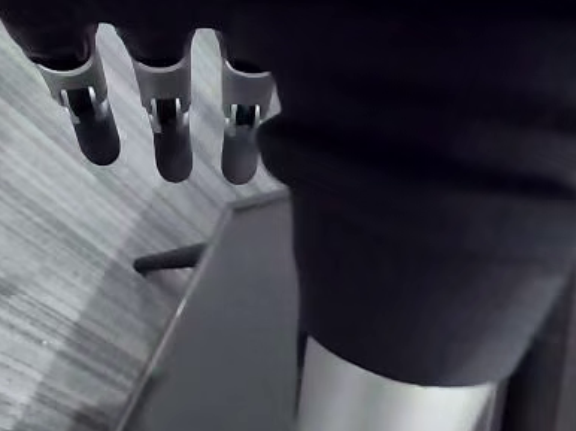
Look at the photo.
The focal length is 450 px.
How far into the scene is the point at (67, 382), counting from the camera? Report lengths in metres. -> Approx. 0.639 metres
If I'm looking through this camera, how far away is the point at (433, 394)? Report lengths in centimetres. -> Approx. 6.5 centimetres
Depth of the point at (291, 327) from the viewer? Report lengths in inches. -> Approx. 15.5 inches
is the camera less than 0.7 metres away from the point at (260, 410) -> Yep
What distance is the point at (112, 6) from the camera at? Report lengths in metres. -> Approx. 0.068 metres
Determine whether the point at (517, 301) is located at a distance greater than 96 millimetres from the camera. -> Nope
